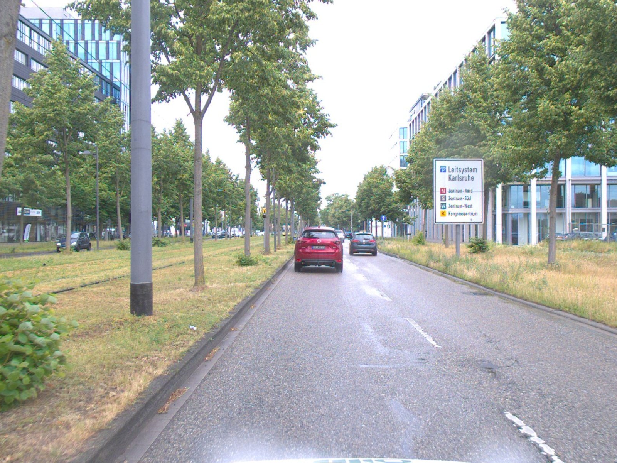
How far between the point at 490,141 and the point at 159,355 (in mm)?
28219

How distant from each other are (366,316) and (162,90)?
19.8ft

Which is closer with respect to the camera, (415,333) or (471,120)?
(415,333)

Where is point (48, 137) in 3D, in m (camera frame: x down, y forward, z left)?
(-4.60, 32.35, 13.29)

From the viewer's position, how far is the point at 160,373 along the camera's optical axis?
5972 millimetres

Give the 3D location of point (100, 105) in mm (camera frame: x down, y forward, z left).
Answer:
(-6502, 34164, 11295)

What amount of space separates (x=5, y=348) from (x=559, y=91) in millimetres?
21026

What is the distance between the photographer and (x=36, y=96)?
3416 cm

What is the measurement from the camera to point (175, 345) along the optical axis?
7503mm

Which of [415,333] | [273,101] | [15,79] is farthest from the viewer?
[273,101]

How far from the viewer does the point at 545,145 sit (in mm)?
23135

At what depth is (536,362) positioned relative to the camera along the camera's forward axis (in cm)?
731

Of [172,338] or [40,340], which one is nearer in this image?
[40,340]

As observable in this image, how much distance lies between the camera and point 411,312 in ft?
39.0

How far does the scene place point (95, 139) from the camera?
37498 millimetres

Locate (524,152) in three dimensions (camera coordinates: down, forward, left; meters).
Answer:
(-2.81, 22.95, -8.07)

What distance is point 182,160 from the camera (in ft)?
182

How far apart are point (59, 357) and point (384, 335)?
5243 millimetres

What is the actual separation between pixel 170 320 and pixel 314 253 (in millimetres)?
13163

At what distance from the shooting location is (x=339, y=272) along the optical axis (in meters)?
22.9

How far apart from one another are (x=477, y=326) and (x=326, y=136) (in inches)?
997

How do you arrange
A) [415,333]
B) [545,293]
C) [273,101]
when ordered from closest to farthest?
[415,333]
[545,293]
[273,101]

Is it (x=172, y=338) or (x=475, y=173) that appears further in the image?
(x=475, y=173)
